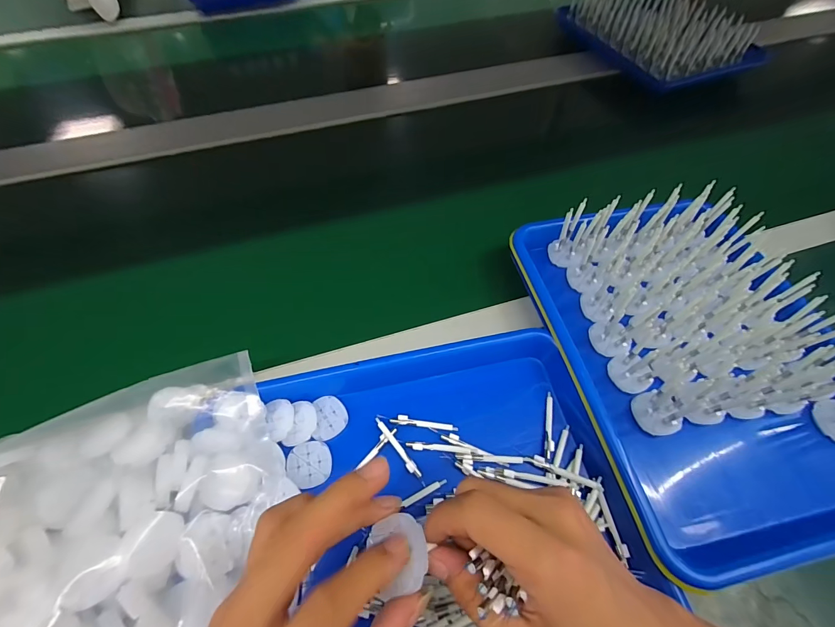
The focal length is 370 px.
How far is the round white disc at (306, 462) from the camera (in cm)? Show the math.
Endpoints: (308, 440), (308, 489)
Actual size ≈ 4.0 cm
Size in the image = 489 − 440 = 49 px
Depth = focal length × actual size ÷ size in the image = 370 × 4.0 ÷ 49 = 30.2 cm
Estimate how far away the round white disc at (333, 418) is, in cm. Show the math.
Endpoints: (327, 395), (327, 441)
Actual size ≈ 4.0 cm
Size in the image = 441 − 395 = 46 px
Depth = focal length × actual size ÷ size in the image = 370 × 4.0 ÷ 46 = 32.2 cm
